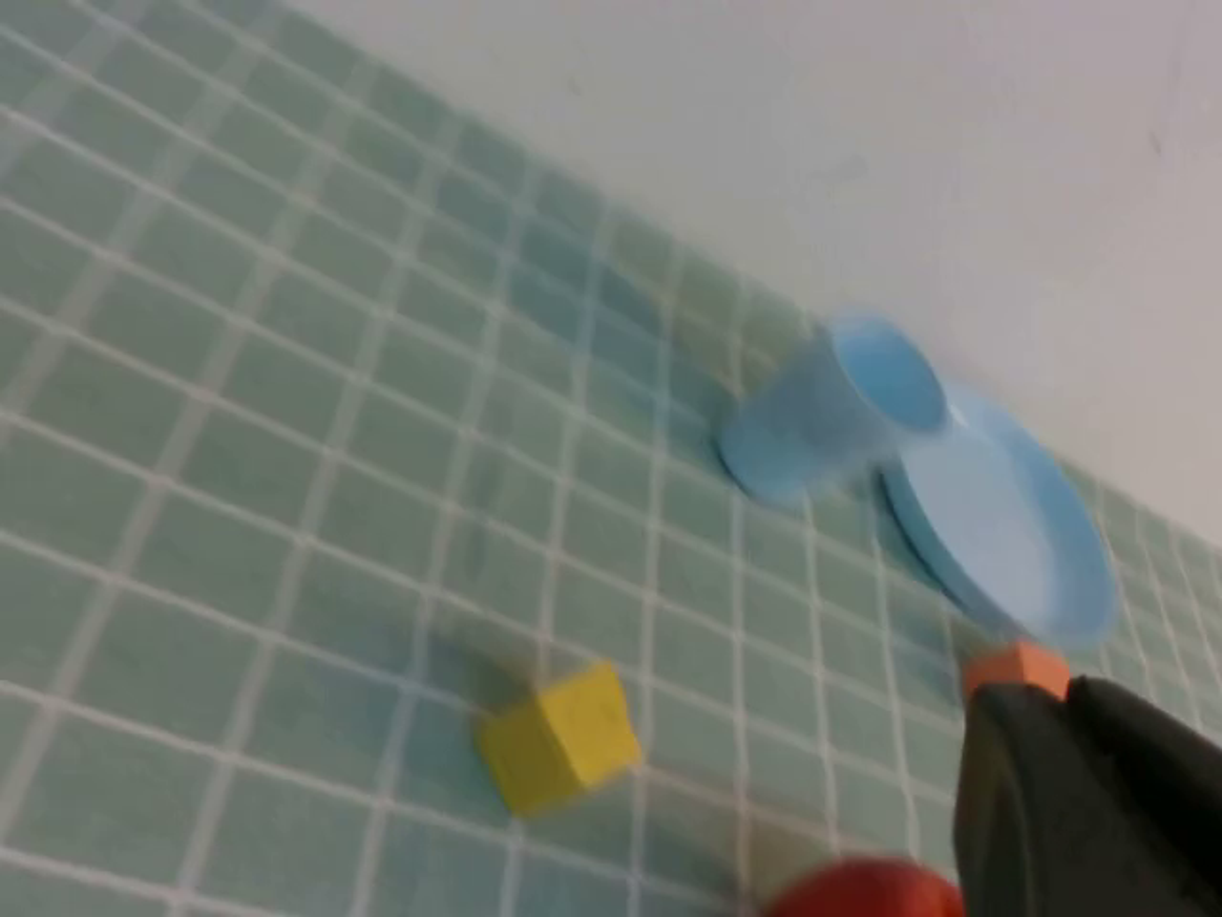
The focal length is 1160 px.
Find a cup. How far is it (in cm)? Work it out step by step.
Pixel: (860, 392)
Edge pixels: (725, 460), (923, 356)
Apparent span = √((923 - 725)² + (460 - 356)²) = 224 px
Real span ≈ 10.4 cm
Distance from the camera = focal length × real span / apparent span = 1160 × 10.4 / 224 = 53.9 cm
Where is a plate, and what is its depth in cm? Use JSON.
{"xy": [990, 514], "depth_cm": 67.8}
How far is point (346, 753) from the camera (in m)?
0.356
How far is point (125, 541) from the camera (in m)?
0.350
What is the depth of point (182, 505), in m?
0.369
